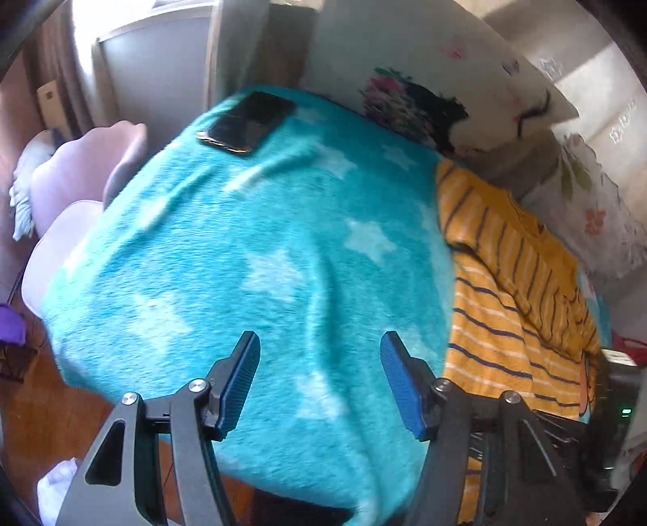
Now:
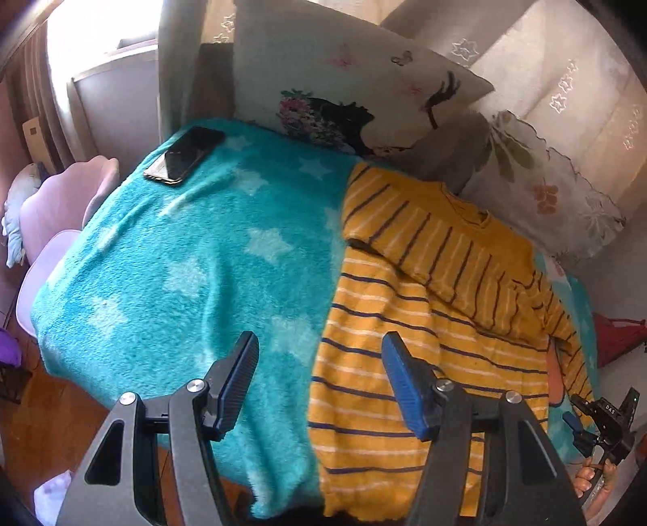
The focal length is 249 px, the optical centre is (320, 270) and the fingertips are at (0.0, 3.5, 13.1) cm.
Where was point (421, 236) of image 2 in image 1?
[502, 245]
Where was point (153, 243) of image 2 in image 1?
[221, 225]
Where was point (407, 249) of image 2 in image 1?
[497, 258]
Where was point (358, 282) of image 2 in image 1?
[471, 290]
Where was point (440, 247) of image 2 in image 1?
[516, 258]
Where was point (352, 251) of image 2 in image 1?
[460, 256]
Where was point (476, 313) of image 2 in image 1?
[542, 326]
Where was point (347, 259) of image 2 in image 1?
[458, 265]
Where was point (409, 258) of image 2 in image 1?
[501, 268]
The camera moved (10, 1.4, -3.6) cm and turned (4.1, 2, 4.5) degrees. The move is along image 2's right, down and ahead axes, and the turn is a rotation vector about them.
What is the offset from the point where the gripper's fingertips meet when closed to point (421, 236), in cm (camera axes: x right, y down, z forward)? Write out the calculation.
Same point in image 1: (502, 245)
Lens distortion: too large to triangulate
Depth by eye ≈ 31.3 cm
Right of the camera ≈ 13.5 cm
Down from the camera ≈ -4.6 cm
From the fingertips = (right, down, depth) − fingertips = (13.5, -4.6, 31.3) − (0.0, 3.5, 13.1) = (13.5, -8.1, 18.2) cm
Is that point where the fingertips would close? no
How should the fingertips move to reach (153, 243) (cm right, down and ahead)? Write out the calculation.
Same point in image 1: (221, 225)
Lens distortion: too large to triangulate
Depth by eye ≈ 25.1 cm
Right of the camera ≈ -20.3 cm
Down from the camera ≈ -3.3 cm
From the fingertips = (right, down, depth) − fingertips = (-20.3, -3.3, 25.1) − (0.0, 3.5, 13.1) = (-20.3, -6.8, 12.0) cm
Is that point where the fingertips would close? no
